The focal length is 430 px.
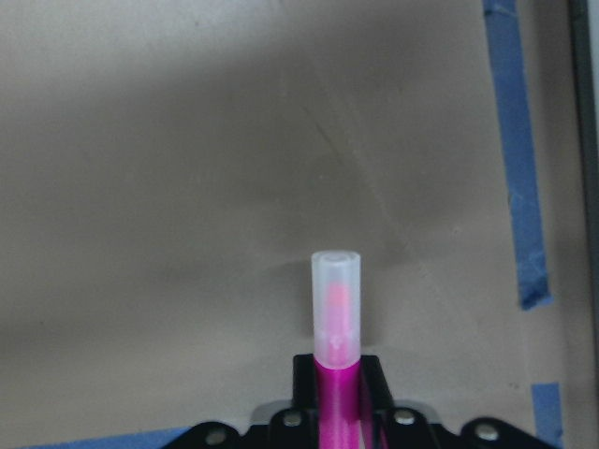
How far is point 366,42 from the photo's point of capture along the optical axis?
14.0 centimetres

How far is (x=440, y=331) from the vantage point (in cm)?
15.9

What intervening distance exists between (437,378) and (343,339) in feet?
0.158

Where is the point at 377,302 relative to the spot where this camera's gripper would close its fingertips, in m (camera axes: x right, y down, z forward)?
(0.015, -0.029, -0.001)

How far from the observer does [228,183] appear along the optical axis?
0.509ft

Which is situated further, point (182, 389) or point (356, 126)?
point (182, 389)

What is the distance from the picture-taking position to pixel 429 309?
158 mm

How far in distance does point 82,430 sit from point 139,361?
4.5cm

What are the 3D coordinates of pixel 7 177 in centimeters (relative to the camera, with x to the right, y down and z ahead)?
(-11.2, -1.8, 16.3)

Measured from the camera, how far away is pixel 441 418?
167 mm

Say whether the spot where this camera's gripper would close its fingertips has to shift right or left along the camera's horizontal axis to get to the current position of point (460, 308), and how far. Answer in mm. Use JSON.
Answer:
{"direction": "right", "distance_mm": 45}

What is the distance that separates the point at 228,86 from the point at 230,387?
11.6 cm

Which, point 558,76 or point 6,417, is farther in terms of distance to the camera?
point 6,417

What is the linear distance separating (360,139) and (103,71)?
0.093 metres

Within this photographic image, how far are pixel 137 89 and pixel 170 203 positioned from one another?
0.041 meters

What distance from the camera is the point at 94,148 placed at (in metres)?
0.157

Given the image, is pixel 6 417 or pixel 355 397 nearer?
pixel 355 397

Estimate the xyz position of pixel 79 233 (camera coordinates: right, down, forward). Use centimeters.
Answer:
(-8.6, 0.4, 16.5)

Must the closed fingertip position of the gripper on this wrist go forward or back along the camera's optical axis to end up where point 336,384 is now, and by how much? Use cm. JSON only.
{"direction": "back", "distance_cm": 2.0}

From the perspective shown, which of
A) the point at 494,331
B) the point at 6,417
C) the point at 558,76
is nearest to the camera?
the point at 558,76

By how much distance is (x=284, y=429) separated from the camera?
0.109 meters

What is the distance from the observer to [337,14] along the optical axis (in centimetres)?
13.9

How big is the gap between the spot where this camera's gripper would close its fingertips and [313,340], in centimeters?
1.7

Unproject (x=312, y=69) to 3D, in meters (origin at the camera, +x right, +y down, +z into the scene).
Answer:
(0.003, -0.051, 0.144)

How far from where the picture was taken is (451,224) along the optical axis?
0.150 m

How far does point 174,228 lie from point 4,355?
0.097 meters

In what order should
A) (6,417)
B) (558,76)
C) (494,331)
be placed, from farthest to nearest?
(6,417), (494,331), (558,76)
